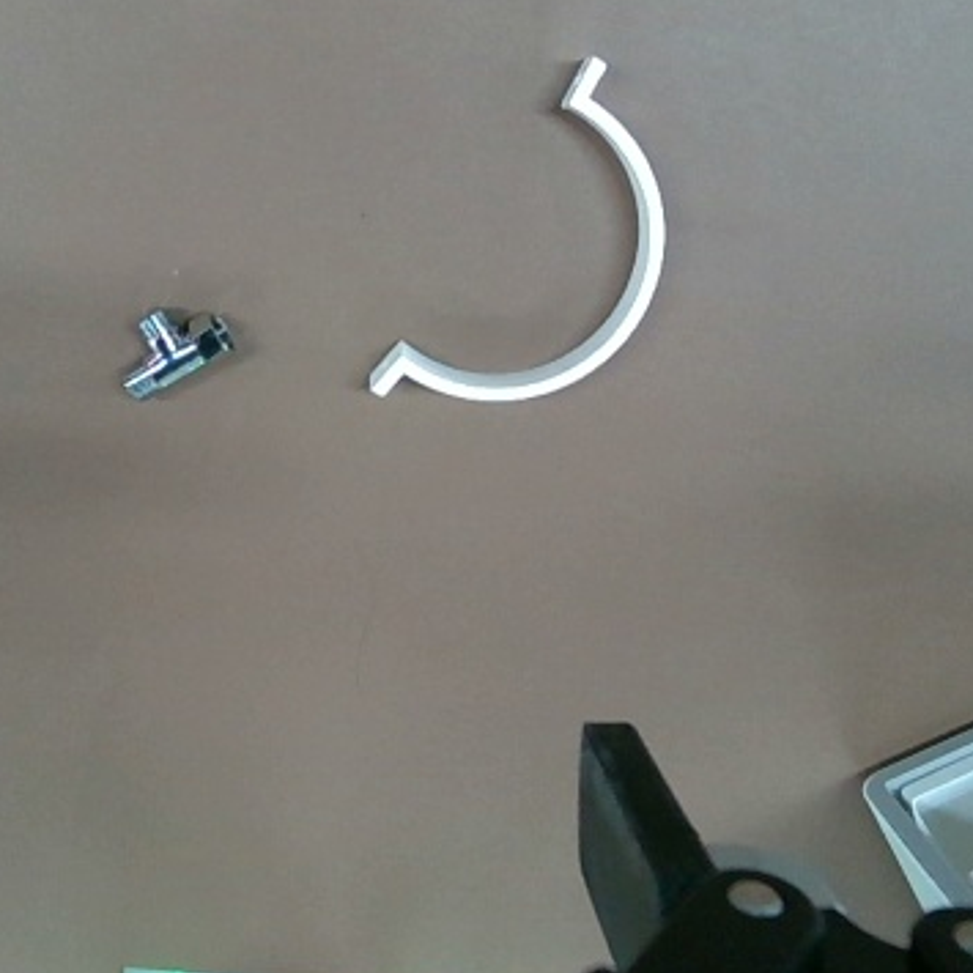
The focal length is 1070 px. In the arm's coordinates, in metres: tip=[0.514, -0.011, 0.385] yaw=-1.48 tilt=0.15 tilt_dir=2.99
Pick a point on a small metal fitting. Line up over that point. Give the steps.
Small metal fitting: pixel (176, 349)
Spot straight below the gripper: (345, 298)
Offset right in the image ≈ -0.084 m
Offset up in the image ≈ -0.021 m
Image right, in the arm's axes = (cos(yaw), sin(yaw)) = (cos(-1.48), sin(-1.48)) = (0.091, -0.996)
Image up, in the arm's axes = (-sin(yaw), cos(yaw)) = (0.996, 0.091)
Move = offset right × image right + offset up × image up = -0.084 × (0.091, -0.996) + (-0.021) × (0.996, 0.091) = (-0.029, 0.082) m
Target = tip + move = (0.514, -0.011) + (-0.029, 0.082) = (0.485, 0.071) m
Distance to move = √((-0.029)² + 0.082²) = 0.087 m
Already lined up (within 0.02 m)? 0.087 ≥ 0.02, so no
